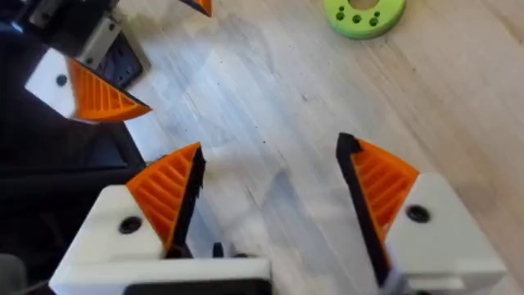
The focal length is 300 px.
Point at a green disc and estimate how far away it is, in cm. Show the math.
Position in the image: (363, 16)
Endpoints: (327, 19), (398, 19)
Span in the image = 398 - 327 = 71 px
Actual span: about 7.9 cm
Depth = focal length * actual span / span in the image = 300 * 7.9 / 71 = 33.4 cm
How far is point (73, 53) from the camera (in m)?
0.270
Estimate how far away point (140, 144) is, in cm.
44.3
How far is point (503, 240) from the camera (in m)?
0.307
